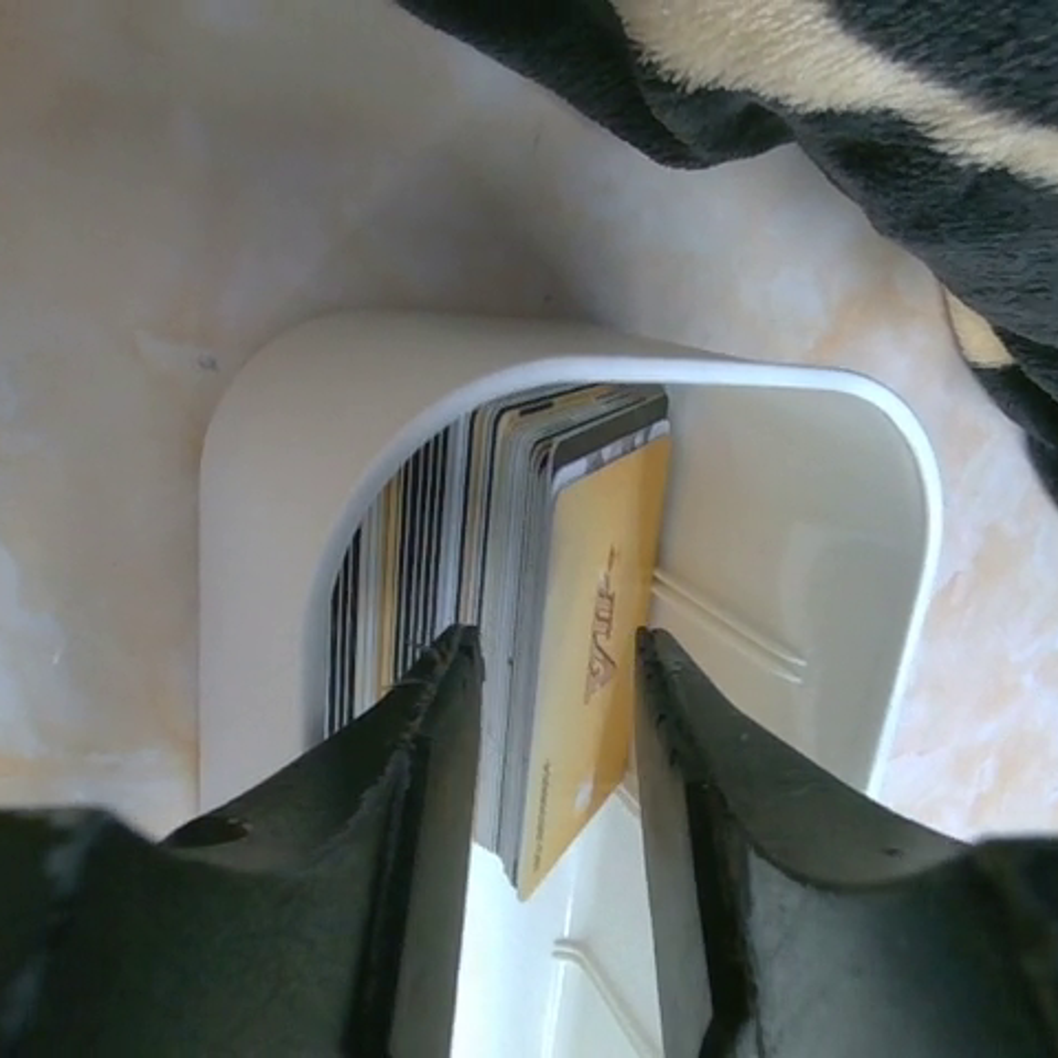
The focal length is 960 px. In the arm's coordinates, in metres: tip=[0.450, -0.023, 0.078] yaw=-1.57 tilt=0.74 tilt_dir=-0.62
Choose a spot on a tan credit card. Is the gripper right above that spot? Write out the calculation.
Tan credit card: at (607, 505)
Spot straight below the gripper: (499, 609)
Offset right in the image ≈ 0.025 m
Offset up in the image ≈ 0.015 m
Image right, in the arm's axes = (cos(yaw), sin(yaw)) = (cos(-1.57), sin(-1.57)) = (0.001, -1.000)
Image up, in the arm's axes = (-sin(yaw), cos(yaw)) = (1.000, 0.001)
Move = offset right · image right + offset up · image up = 0.025 · (0.001, -1.000) + 0.015 · (1.000, 0.001) = (0.015, -0.025) m
Goal = tip + move = (0.450, -0.023) + (0.015, -0.025) = (0.465, -0.048) m
Length of the move = √(0.015² + (-0.025)²) = 0.029 m
Lined up (within 0.02 m)? 0.029 ≥ 0.02, so no
